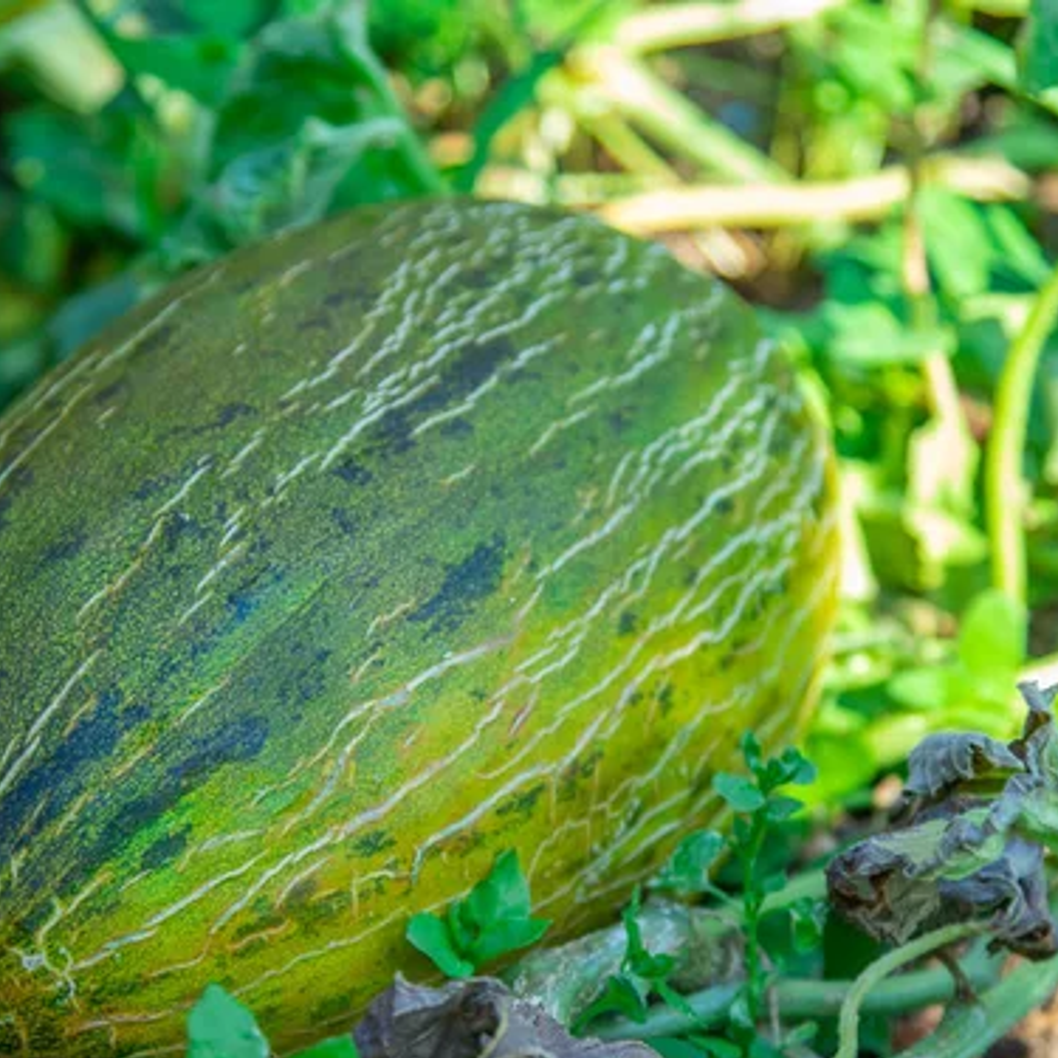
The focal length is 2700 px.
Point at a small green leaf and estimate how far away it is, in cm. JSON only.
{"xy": [481, 923], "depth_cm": 56.0}
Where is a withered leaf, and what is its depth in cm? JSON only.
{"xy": [969, 839], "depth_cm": 53.8}
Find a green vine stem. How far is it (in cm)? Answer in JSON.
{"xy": [1022, 402], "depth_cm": 72.4}
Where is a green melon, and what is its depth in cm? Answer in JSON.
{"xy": [311, 633], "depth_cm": 57.7}
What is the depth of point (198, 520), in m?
0.588
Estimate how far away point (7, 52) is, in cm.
88.1
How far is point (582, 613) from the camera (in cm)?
59.9
